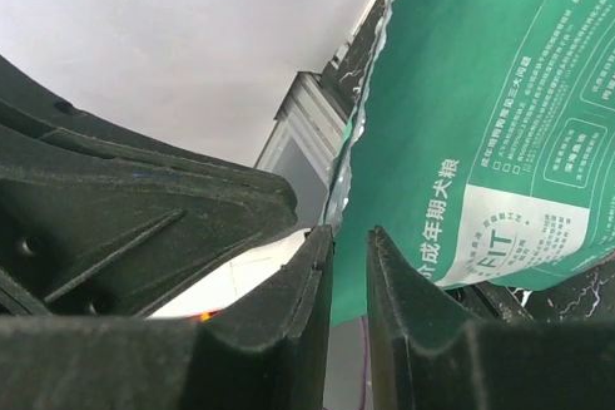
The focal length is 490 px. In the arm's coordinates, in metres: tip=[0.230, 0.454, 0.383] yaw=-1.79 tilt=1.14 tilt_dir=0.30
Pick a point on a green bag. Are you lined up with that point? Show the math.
Green bag: at (551, 82)
Spot straight below the gripper: (463, 228)
Offset right in the image ≈ 0.025 m
Offset up in the image ≈ 0.056 m
Image right, in the arm's axes = (cos(yaw), sin(yaw)) = (cos(-1.79), sin(-1.79)) = (-0.217, -0.976)
Image up, in the arm's axes = (-sin(yaw), cos(yaw)) = (0.976, -0.217)
Move = offset right * image right + offset up * image up = 0.025 * (-0.217, -0.976) + 0.056 * (0.976, -0.217) = (0.049, -0.037) m
New position = tip + move = (0.230, 0.454) + (0.049, -0.037) = (0.279, 0.417) m
Length of the move = sqrt(0.049^2 + (-0.037)^2) = 0.061 m
Lined up (within 0.02 m)? 0.061 >= 0.02, so no
